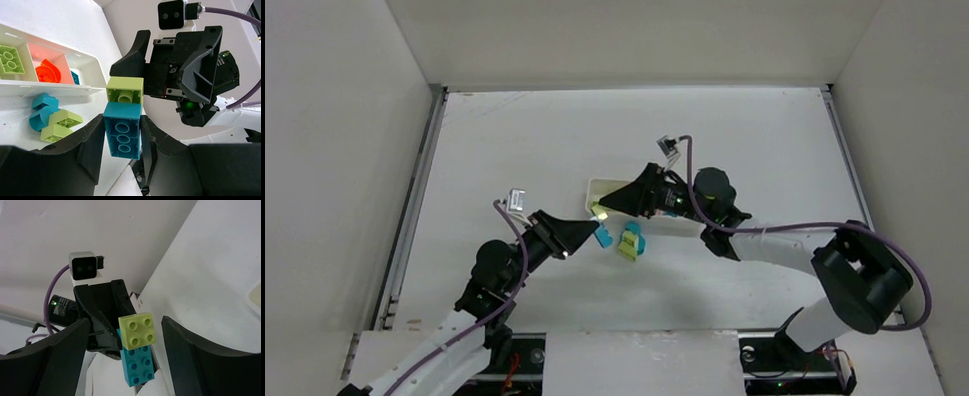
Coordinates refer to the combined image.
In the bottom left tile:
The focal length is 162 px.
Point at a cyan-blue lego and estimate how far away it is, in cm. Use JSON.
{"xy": [139, 365], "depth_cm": 17.8}
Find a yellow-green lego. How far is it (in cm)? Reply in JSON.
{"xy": [137, 331], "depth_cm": 15.9}
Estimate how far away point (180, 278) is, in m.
0.467
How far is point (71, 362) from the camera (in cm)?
10.3
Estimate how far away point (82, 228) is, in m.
0.576
